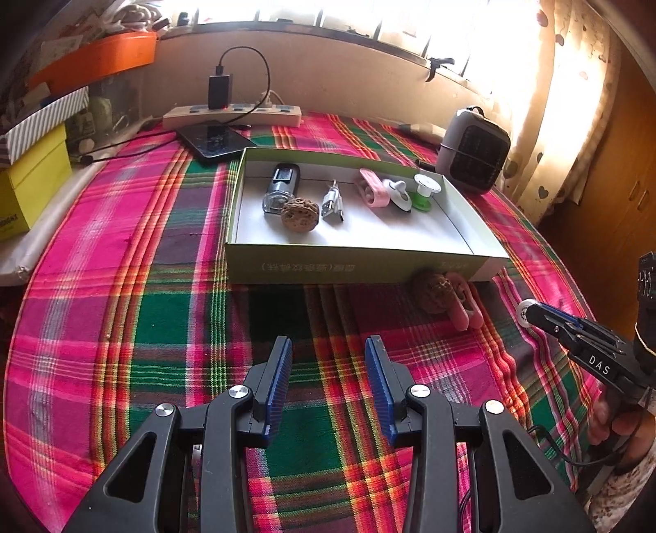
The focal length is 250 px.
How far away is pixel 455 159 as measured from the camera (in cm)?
32.3

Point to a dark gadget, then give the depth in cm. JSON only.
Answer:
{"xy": [282, 187], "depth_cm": 20.4}

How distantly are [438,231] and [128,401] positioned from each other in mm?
305

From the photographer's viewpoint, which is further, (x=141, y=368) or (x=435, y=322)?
(x=435, y=322)

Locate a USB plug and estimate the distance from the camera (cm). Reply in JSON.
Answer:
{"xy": [332, 203], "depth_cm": 21.9}

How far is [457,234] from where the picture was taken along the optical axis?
0.262 meters

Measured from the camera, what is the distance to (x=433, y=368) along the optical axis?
0.151 metres

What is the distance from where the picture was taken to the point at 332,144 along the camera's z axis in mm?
348

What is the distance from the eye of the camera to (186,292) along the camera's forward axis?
148 mm

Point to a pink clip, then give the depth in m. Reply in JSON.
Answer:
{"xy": [371, 188], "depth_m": 0.237}

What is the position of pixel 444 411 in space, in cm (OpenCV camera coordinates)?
(3.7, 4.2, 6.6)

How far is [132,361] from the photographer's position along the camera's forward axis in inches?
4.33

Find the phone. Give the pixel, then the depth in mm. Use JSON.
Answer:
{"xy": [215, 142], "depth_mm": 278}

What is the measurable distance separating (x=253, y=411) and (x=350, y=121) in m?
0.582

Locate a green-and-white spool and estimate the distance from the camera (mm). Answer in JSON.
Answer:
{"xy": [427, 192], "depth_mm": 260}

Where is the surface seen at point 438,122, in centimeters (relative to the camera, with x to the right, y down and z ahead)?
(31.9, -45.0, 57.6)

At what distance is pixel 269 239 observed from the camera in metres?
0.190

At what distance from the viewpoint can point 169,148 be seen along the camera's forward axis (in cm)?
27.3

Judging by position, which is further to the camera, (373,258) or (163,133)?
(163,133)

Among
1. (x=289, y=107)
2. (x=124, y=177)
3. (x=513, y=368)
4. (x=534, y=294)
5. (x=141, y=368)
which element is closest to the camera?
(x=141, y=368)

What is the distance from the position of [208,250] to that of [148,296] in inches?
2.28

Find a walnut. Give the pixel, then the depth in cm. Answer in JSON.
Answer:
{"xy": [299, 213], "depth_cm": 18.6}

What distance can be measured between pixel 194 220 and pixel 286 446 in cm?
18.5
